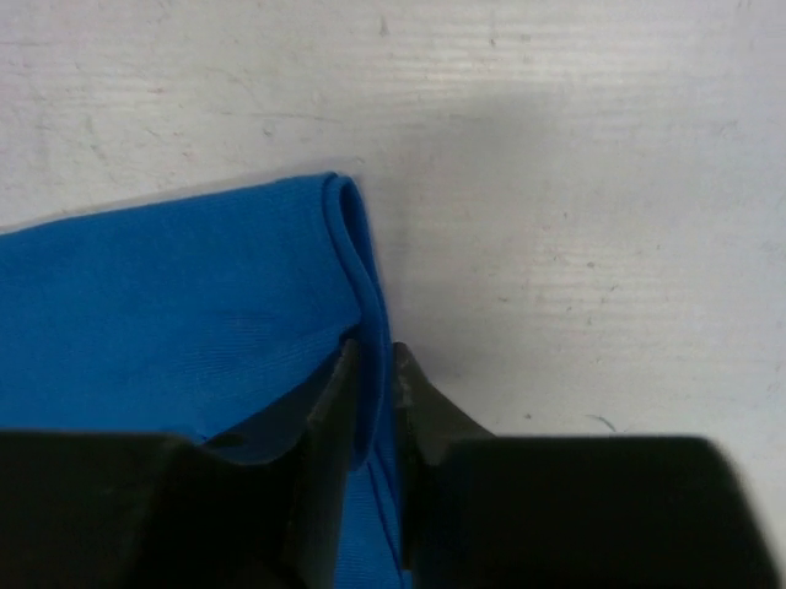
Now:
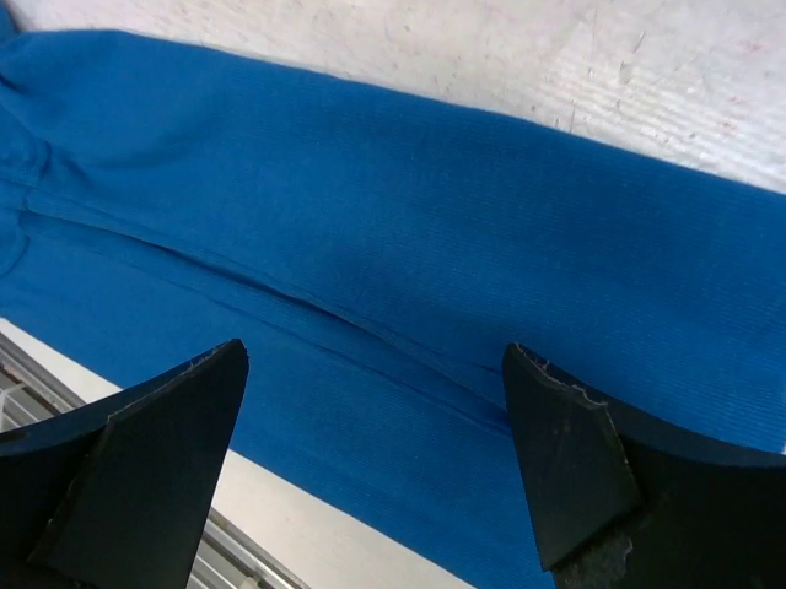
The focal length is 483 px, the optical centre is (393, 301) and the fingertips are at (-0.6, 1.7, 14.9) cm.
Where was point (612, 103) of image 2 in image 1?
[106, 177]
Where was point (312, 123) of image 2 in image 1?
out of view
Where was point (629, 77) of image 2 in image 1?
[103, 153]
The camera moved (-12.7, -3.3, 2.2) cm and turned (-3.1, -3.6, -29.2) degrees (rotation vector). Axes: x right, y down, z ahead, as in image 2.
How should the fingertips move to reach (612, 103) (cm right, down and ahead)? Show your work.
In image 1: (106, 177)
Lens distortion: small
With the camera's turn undone = (106, 177) rotated by (3.1, 3.6, 29.2) degrees = (240, 37)
Disparity in x = 240 − 612 = -372 px
Pixels from centre = 240 − 393 = -153 px
Depth = (focal length × move right − pixels from centre × move ahead) ÷ disparity = (483 × (-12.7) − (-153) × 2.2) ÷ (-372) = (-6134.1 − (-336.6)) ÷ (-372) = -5797.5 ÷ (-372) = 15.6 cm
Right of the camera ≈ 7.2 cm
Down from the camera ≈ -6.5 cm
From the fingertips = (right, down, depth) − fingertips = (7.2, -6.5, 15.6) − (-0.6, 1.7, 14.9) = (7.8, -8.2, 0.7) cm
Would closing now pinch that exact spot? no
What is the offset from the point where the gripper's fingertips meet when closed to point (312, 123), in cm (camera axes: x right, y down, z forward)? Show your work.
In image 1: out of view, so can't triangulate
Depth by eye ≈ 18.7 cm
Right of the camera = (x − centre x) × depth ÷ focal length = (312 − 393) × 18.7 ÷ 483 = -3.1 cm
Down from the camera = (y − centre y) × depth ÷ focal length = (123 − 301) × 18.7 ÷ 483 = -6.9 cm
From the fingertips = (right, down, depth) − fingertips = (-3.1, -6.9, 18.7) − (-0.6, 1.7, 14.9) = (-2.5, -8.6, 3.8) cm
Would closing now pinch that exact spot? no
